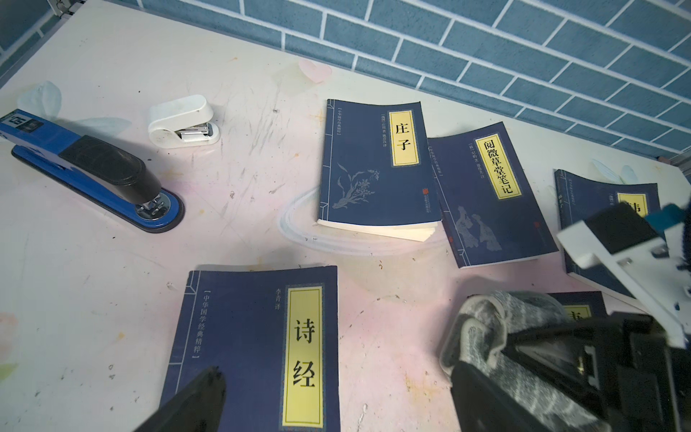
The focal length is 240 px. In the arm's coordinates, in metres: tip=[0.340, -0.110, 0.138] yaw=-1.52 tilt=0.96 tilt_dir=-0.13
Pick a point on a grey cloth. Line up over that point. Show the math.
Grey cloth: pixel (493, 315)
Where the gripper would land: (305, 366)
Error right in the picture ≈ 0.177 m
Error up in the picture ≈ 0.039 m
Picture right, in the arm's axes = (cos(yaw), sin(yaw)) = (cos(-1.52), sin(-1.52)) = (0.051, -0.999)
Picture up, in the arm's axes = (-sin(yaw), cos(yaw)) = (0.999, 0.051)
Move = error right × picture right + error up × picture up = 0.177 × (0.051, -0.999) + 0.039 × (0.999, 0.051) = (0.048, -0.175) m
Goal = tip + move = (0.340, -0.110) + (0.048, -0.175) = (0.388, -0.285) m
Distance to move = √(0.048² + (-0.175)²) = 0.181 m
Lined up before the move (within 0.02 m)? 0.181 ≥ 0.02, so no
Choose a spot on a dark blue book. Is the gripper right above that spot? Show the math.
Dark blue book: pixel (257, 323)
Where the gripper would land: (305, 366)
Error right in the picture ≈ -0.039 m
Error up in the picture ≈ 0.029 m
Picture right, in the arm's axes = (cos(yaw), sin(yaw)) = (cos(-1.52), sin(-1.52)) = (0.051, -0.999)
Picture up, in the arm's axes = (-sin(yaw), cos(yaw)) = (0.999, 0.051)
Move = error right × picture right + error up × picture up = -0.039 × (0.051, -0.999) + 0.029 × (0.999, 0.051) = (0.027, 0.040) m
Goal = tip + move = (0.340, -0.110) + (0.027, 0.040) = (0.367, -0.070) m
Distance to move = √(0.027² + 0.040²) = 0.048 m
Lined up (within 0.02 m)? 0.048 ≥ 0.02, so no
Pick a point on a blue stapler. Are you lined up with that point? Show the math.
Blue stapler: pixel (106, 174)
Where the gripper would land: (305, 366)
Error right in the picture ≈ -0.157 m
Error up in the picture ≈ 0.118 m
Picture right, in the arm's axes = (cos(yaw), sin(yaw)) = (cos(-1.52), sin(-1.52)) = (0.051, -0.999)
Picture up, in the arm's axes = (-sin(yaw), cos(yaw)) = (0.999, 0.051)
Move = error right × picture right + error up × picture up = -0.157 × (0.051, -0.999) + 0.118 × (0.999, 0.051) = (0.110, 0.163) m
Goal = tip + move = (0.340, -0.110) + (0.110, 0.163) = (0.450, 0.053) m
Distance to move = √(0.110² + 0.163²) = 0.197 m
Lined up (within 0.02 m)? 0.197 ≥ 0.02, so no
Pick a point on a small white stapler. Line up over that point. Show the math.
Small white stapler: pixel (181, 126)
Where the gripper would land: (305, 366)
Error right in the picture ≈ -0.138 m
Error up in the picture ≈ 0.202 m
Picture right, in the arm's axes = (cos(yaw), sin(yaw)) = (cos(-1.52), sin(-1.52)) = (0.051, -0.999)
Picture up, in the arm's axes = (-sin(yaw), cos(yaw)) = (0.999, 0.051)
Move = error right × picture right + error up × picture up = -0.138 × (0.051, -0.999) + 0.202 × (0.999, 0.051) = (0.195, 0.148) m
Goal = tip + move = (0.340, -0.110) + (0.195, 0.148) = (0.535, 0.038) m
Distance to move = √(0.195² + 0.148²) = 0.245 m
Lined up before the move (within 0.02 m)? 0.245 ≥ 0.02, so no
